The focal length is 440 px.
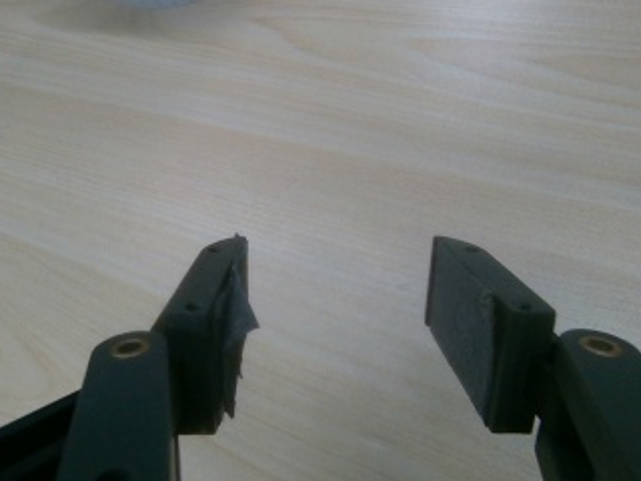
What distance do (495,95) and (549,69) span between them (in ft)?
0.08

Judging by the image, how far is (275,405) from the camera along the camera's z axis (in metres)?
0.14

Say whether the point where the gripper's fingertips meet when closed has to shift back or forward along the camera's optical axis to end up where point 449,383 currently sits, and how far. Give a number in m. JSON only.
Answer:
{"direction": "forward", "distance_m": 0.026}

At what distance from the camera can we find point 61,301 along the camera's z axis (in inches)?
6.94

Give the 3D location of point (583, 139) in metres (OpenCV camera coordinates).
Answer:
(0.097, -0.037, 0.165)

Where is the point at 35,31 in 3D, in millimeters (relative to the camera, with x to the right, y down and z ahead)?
(-178, -130, 260)

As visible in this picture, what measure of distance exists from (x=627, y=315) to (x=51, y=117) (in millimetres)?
269

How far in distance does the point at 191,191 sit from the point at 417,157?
0.10m

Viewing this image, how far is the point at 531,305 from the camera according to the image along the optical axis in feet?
0.23

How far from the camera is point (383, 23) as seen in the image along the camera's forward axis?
0.21m

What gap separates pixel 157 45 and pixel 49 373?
173mm

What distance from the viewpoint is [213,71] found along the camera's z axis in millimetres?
216

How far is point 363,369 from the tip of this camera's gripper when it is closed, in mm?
50

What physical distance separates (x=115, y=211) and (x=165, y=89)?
7.0cm

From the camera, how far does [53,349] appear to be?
16.8 centimetres

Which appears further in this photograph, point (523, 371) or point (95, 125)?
point (95, 125)

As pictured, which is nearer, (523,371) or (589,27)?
(523,371)

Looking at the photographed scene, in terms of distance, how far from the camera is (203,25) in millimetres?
231

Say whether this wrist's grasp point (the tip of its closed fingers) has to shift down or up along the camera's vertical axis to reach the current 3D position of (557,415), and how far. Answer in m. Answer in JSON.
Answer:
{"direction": "down", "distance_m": 0.020}

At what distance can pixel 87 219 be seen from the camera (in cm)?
19.2

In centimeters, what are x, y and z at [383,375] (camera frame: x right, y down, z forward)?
(2.0, 4.4, 14.3)

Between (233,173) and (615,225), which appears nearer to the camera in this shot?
(615,225)

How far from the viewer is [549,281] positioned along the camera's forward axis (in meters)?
0.15

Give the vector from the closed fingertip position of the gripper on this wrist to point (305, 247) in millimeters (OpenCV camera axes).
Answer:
(-9, -4, 54)

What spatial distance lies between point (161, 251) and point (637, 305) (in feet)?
0.56

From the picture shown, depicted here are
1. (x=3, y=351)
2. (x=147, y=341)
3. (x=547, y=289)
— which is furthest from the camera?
(x=3, y=351)

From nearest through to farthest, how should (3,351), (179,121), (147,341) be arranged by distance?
(147,341) → (3,351) → (179,121)
